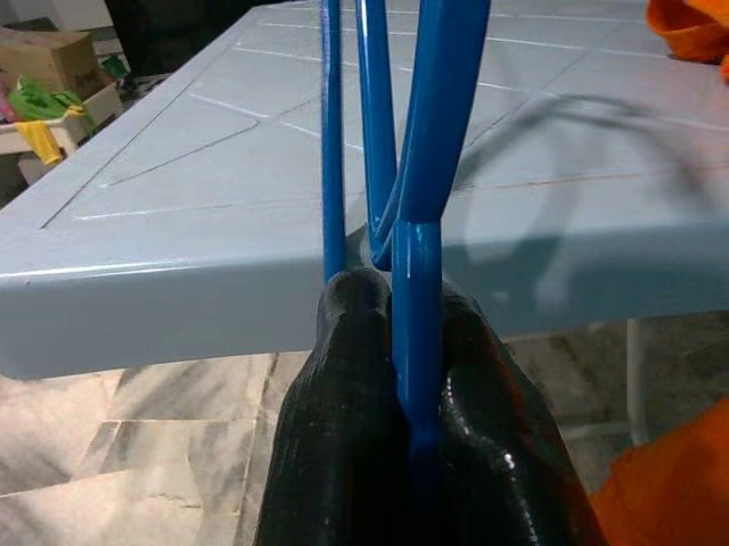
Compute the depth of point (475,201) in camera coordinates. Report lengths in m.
0.166 m.
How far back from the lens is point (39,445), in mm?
963 mm.
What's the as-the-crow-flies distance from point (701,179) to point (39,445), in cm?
120.4 cm.
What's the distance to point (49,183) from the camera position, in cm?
21.0 cm.
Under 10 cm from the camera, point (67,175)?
Nope.
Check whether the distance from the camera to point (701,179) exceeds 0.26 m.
Nope.
